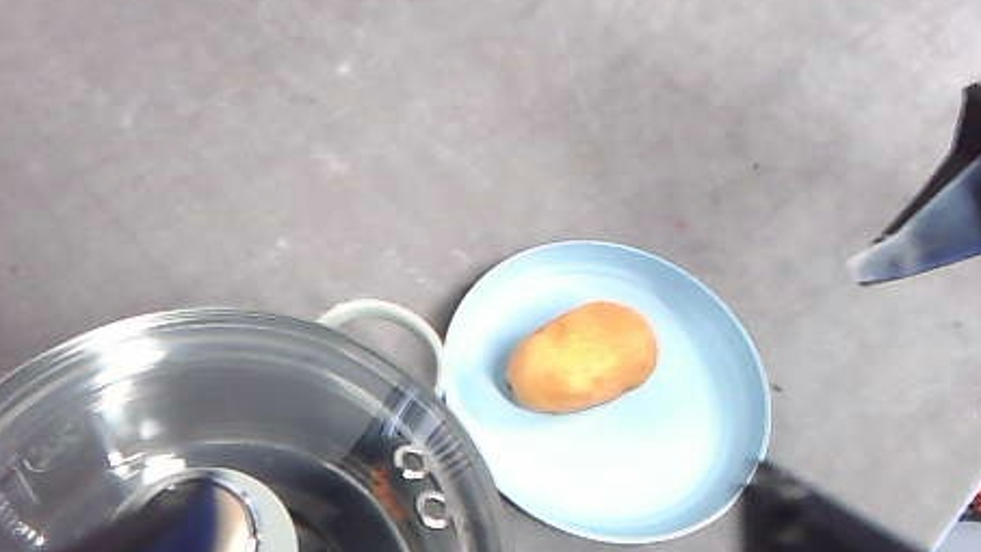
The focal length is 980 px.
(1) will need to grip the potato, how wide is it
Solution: 2.2 in
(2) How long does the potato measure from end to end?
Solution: around 3.5 in
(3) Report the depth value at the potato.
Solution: 22.3 in or so.
